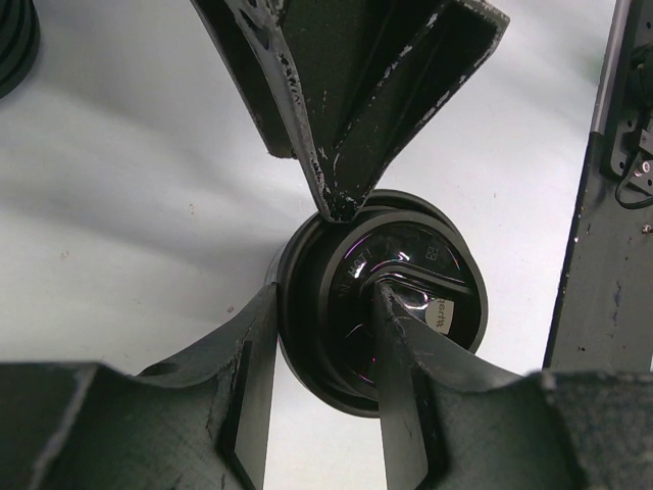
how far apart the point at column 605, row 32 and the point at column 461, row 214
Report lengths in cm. They're about 23.7 cm apart.
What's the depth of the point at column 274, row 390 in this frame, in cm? Its depth is about 23.5 cm.
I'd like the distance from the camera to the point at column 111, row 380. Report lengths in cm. About 4.1 cm.
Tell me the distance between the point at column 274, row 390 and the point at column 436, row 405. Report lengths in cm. Around 19.0 cm.
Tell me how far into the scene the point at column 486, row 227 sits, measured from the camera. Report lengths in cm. 29.7 cm or so.
